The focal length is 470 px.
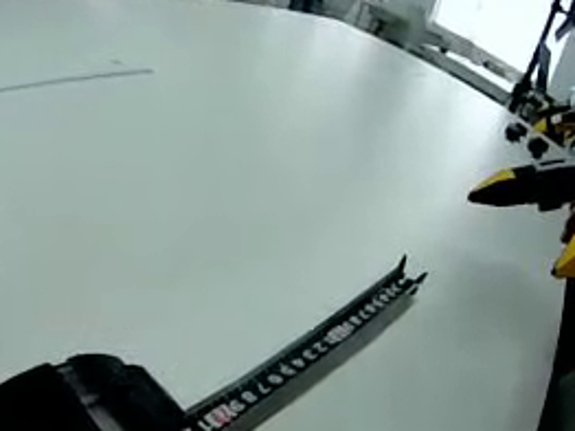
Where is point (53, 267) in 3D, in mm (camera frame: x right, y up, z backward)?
(-138, -30, -250)

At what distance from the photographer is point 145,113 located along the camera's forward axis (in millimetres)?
468

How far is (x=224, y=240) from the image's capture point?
0.331 meters

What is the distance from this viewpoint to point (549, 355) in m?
0.371

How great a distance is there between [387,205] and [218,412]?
0.324 m

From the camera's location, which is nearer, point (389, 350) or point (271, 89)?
point (389, 350)

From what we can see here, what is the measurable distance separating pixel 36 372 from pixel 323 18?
1.825 m

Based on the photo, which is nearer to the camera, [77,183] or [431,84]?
[77,183]

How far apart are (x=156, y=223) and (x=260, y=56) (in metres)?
0.601

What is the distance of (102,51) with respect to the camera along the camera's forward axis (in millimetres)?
604

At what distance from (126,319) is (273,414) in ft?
0.313

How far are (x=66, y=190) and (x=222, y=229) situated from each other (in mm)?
120

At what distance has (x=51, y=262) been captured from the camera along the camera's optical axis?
0.252 m

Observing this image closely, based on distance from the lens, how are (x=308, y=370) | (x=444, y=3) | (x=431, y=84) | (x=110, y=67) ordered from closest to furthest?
1. (x=308, y=370)
2. (x=110, y=67)
3. (x=431, y=84)
4. (x=444, y=3)

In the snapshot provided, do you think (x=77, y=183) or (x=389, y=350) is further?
(x=77, y=183)

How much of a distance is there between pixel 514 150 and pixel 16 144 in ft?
3.411

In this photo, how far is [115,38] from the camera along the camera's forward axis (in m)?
0.679

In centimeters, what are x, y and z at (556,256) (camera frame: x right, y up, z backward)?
(38.2, -4.6, -57.4)

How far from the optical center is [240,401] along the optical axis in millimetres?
215

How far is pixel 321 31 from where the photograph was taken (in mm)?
1379

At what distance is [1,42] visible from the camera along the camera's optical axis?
537 mm

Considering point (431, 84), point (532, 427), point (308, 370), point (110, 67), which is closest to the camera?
point (308, 370)

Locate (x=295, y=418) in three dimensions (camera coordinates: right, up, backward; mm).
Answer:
(7, -105, -228)
